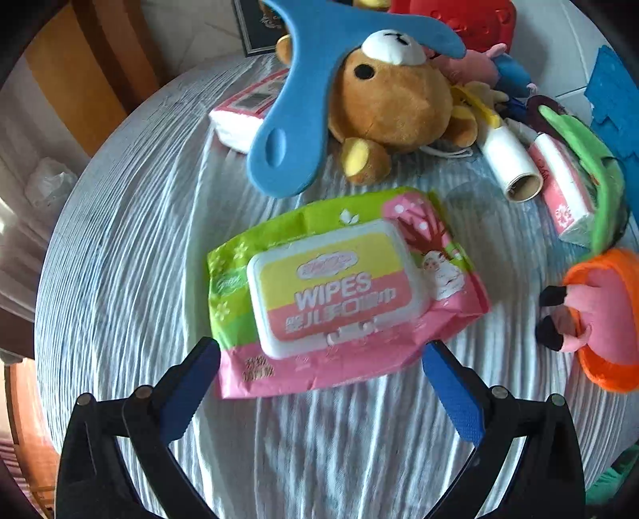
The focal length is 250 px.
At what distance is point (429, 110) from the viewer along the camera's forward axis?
0.13 metres

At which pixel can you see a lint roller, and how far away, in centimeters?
[511,159], 13.8 centimeters

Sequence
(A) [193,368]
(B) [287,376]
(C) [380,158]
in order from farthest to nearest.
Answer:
(C) [380,158], (B) [287,376], (A) [193,368]

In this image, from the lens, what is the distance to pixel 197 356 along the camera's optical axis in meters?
0.09

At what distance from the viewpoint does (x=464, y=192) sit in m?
0.16

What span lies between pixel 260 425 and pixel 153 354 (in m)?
0.09

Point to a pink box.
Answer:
[563, 191]

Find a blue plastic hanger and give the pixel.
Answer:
(303, 100)

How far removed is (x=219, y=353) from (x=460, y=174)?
20.8cm

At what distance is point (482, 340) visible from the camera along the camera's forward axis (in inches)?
4.76

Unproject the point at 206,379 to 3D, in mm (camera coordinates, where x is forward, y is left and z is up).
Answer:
(87, 46, -46)

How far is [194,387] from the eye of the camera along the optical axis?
0.08m

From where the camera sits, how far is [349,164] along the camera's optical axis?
0.522ft

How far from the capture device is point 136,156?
0.23 m

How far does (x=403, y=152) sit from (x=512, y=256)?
4.44 inches

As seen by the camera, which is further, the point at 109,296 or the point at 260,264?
the point at 109,296

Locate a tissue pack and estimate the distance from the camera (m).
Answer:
(243, 116), 0.167 m

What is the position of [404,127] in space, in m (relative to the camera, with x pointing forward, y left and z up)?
(0.141, -0.059, 0.097)

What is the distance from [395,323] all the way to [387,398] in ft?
0.15

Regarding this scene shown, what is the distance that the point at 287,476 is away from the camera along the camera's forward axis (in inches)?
4.10

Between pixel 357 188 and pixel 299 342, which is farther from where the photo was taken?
pixel 357 188

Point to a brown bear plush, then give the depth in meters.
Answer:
(391, 104), 0.130 meters
